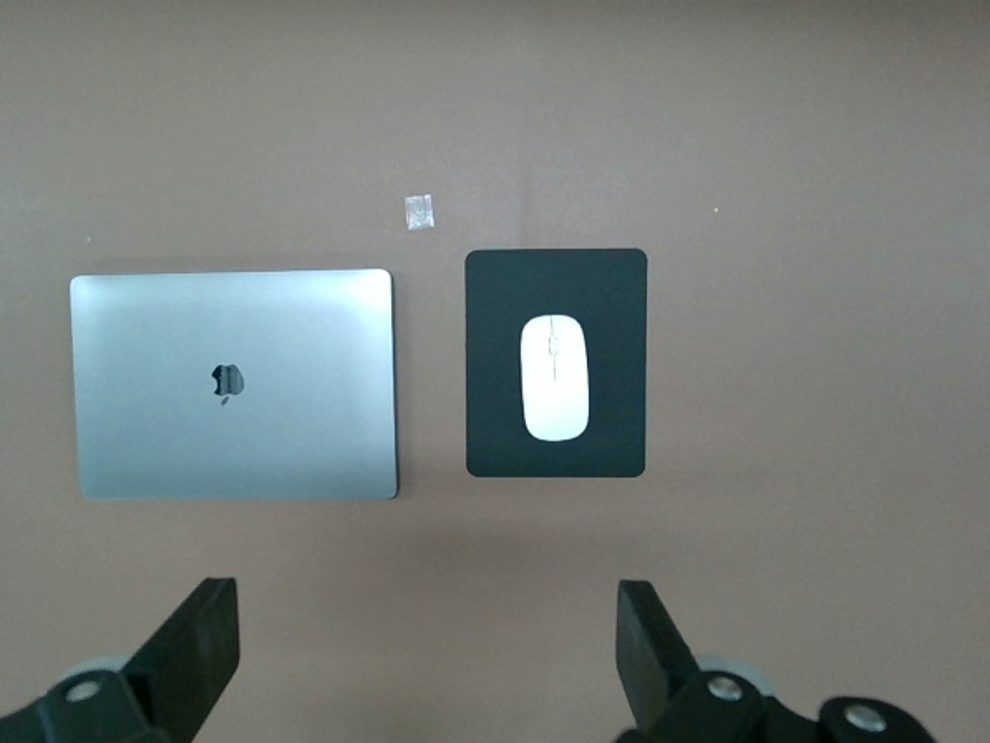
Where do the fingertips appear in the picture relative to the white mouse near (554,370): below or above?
Below
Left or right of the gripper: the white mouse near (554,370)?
Right
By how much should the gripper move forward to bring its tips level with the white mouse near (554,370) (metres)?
Around 0.414 metres
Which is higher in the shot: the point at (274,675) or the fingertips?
The fingertips
